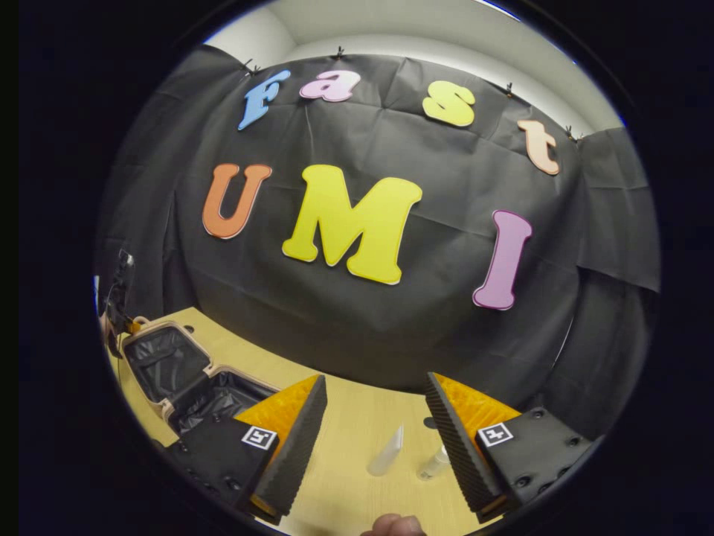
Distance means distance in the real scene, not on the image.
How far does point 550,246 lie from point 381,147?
2.146ft

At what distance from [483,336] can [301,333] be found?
595 millimetres

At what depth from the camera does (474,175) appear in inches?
25.15

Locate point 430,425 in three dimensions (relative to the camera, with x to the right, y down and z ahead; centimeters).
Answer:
(19.8, 48.9, 51.8)

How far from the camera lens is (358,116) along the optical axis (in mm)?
683

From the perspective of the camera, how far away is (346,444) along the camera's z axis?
41.6 centimetres

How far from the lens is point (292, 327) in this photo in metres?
0.771

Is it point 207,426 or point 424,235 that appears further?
point 424,235

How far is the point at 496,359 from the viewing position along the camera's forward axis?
0.664 meters

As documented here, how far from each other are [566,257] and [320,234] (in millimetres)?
831

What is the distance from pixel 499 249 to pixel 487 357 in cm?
39.9

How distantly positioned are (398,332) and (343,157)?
64.1 centimetres

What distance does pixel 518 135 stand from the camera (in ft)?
1.969

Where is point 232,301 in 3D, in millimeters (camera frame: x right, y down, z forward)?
(-461, 126, 809)

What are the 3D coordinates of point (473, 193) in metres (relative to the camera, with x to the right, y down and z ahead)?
(0.342, -0.263, 0.644)

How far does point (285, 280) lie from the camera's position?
75.3cm

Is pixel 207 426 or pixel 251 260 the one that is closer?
pixel 207 426

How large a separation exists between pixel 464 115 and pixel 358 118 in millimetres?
364

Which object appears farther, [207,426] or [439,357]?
[439,357]

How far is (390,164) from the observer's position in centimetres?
68.4

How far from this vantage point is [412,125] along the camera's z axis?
2.175 ft
